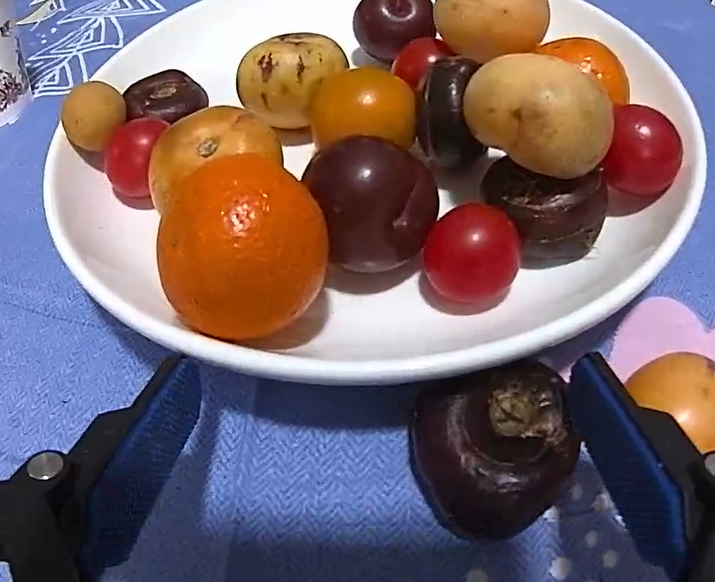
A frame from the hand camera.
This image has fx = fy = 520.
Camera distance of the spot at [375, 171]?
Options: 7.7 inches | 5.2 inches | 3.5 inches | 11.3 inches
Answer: 5.2 inches
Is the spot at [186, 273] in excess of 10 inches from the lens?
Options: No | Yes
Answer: No
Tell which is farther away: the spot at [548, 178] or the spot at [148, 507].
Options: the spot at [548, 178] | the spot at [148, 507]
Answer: the spot at [548, 178]
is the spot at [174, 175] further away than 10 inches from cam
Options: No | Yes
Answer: No
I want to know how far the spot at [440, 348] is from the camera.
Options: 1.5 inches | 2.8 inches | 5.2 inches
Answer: 5.2 inches
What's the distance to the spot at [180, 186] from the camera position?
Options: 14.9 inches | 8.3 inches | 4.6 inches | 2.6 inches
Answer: 4.6 inches
